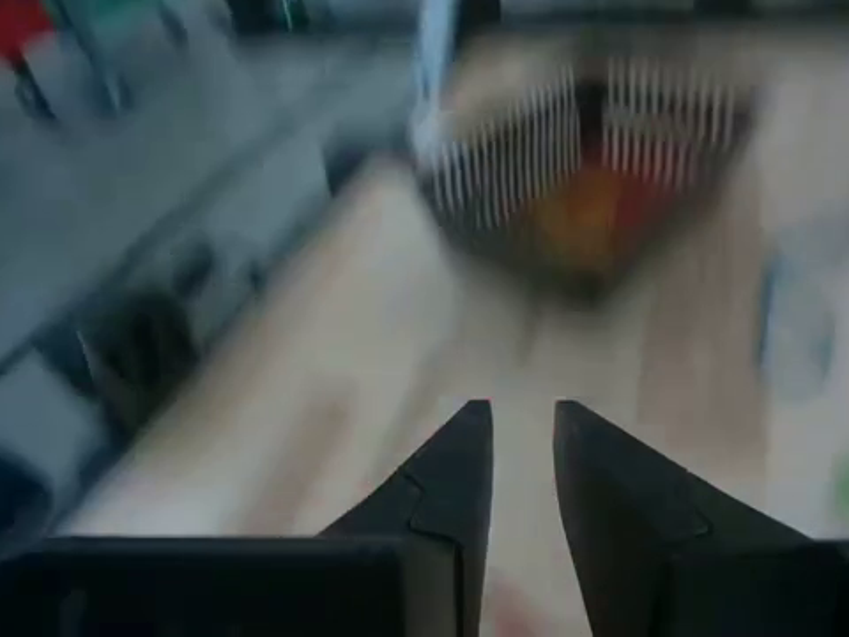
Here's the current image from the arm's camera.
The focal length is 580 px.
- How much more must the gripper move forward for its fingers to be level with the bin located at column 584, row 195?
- 21.1 cm
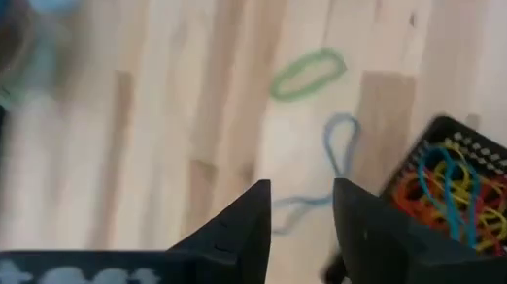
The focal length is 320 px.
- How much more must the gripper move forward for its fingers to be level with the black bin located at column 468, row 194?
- 12.1 cm
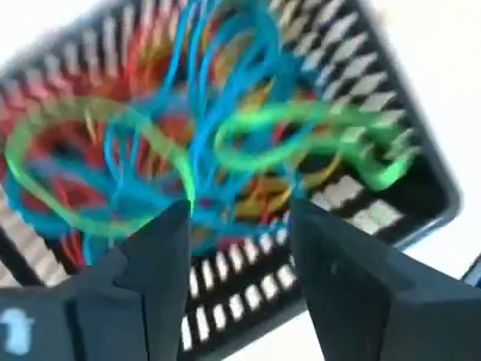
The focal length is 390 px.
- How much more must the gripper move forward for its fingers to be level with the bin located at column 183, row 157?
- 3.9 cm
